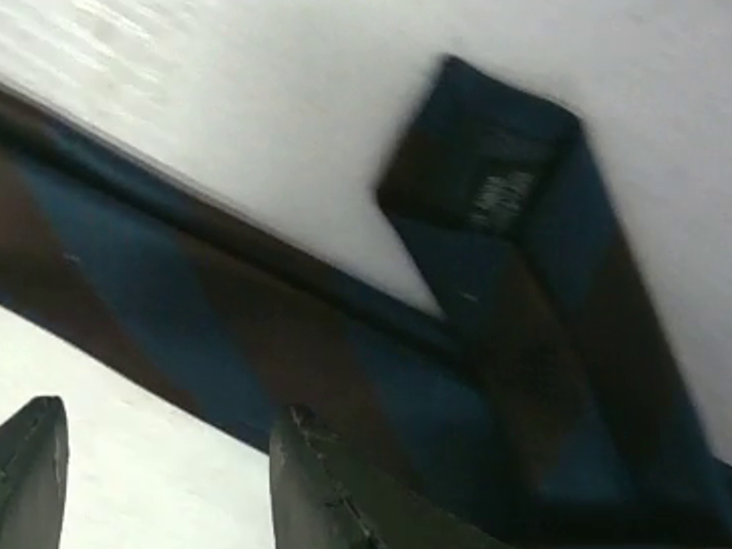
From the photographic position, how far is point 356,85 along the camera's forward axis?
0.14 m

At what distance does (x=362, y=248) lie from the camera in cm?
16.0

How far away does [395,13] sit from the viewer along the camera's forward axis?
0.13 m

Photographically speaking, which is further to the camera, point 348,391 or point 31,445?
point 348,391

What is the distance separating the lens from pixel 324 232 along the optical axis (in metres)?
0.16

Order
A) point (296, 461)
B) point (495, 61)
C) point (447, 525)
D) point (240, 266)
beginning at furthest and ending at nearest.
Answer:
1. point (240, 266)
2. point (495, 61)
3. point (296, 461)
4. point (447, 525)

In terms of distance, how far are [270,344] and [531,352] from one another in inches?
1.81

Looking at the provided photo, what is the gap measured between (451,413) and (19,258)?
0.09 m

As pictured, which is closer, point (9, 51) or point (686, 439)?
point (9, 51)

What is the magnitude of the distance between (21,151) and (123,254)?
2.7cm

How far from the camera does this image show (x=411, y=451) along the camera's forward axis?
169mm

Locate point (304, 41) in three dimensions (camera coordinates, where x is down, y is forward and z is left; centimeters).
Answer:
(-3.6, 13.7, 1.0)

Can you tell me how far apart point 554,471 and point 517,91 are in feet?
0.22

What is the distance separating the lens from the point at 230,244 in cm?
16.1

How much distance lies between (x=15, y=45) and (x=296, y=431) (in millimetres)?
80

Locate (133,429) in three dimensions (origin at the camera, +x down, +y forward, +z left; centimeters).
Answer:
(3.7, 20.1, 5.5)

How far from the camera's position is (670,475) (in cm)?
16.1

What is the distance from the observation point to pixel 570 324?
158 mm

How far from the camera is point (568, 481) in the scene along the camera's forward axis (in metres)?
0.16

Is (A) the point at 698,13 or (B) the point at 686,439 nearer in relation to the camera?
(A) the point at 698,13

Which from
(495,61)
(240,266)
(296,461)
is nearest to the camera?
(296,461)

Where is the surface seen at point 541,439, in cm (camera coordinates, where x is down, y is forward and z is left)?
(2.9, 16.2, -3.0)
